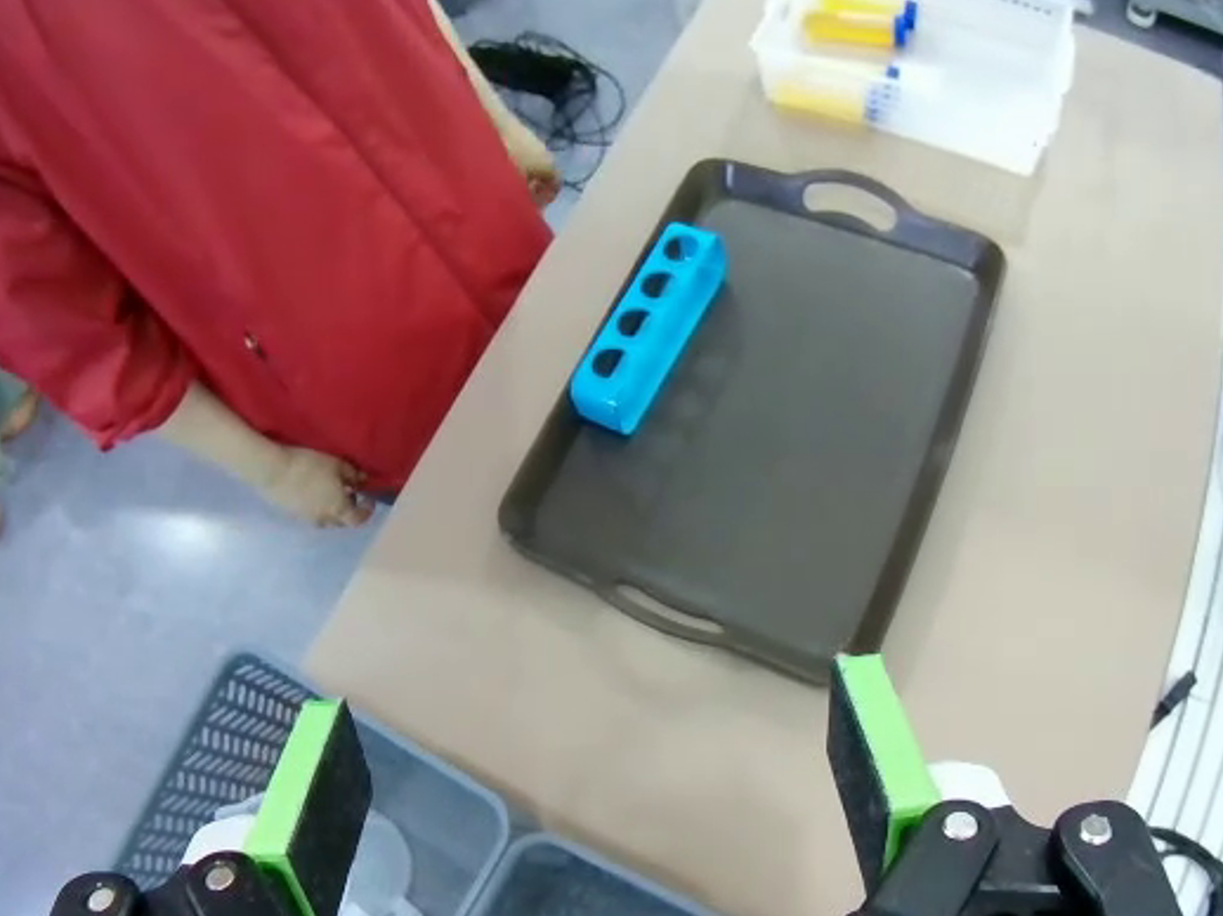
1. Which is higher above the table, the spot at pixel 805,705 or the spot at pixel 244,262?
spot at pixel 244,262
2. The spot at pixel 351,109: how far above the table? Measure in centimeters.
20.4
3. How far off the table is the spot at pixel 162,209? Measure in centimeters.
25.0
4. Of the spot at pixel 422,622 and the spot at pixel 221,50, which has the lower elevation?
spot at pixel 422,622
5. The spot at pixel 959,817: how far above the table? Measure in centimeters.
48.7
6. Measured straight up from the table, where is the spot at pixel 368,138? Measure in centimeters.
17.4
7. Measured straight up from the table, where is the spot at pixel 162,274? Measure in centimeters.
20.1
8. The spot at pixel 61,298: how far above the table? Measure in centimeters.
22.9
